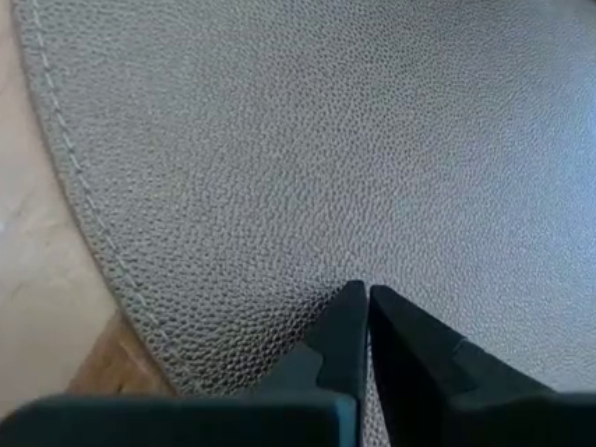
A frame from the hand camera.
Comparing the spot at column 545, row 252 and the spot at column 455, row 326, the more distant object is the spot at column 545, row 252.
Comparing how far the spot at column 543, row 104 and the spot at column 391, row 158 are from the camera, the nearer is the spot at column 391, row 158.
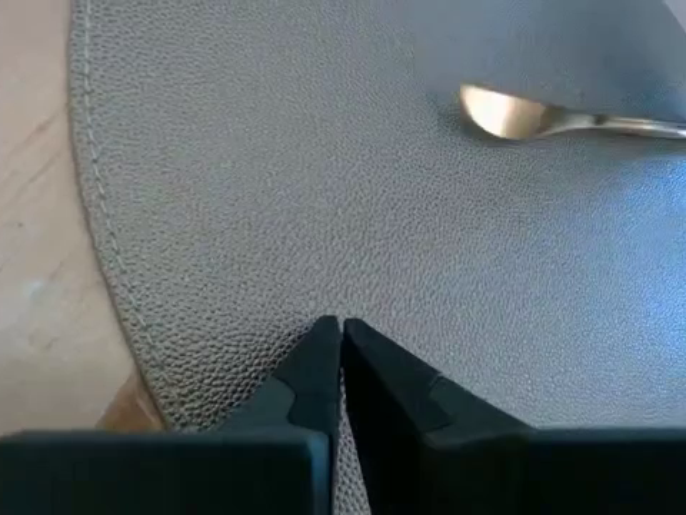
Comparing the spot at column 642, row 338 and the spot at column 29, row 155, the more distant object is the spot at column 642, row 338.
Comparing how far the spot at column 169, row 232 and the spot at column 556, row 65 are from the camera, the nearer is the spot at column 169, row 232.
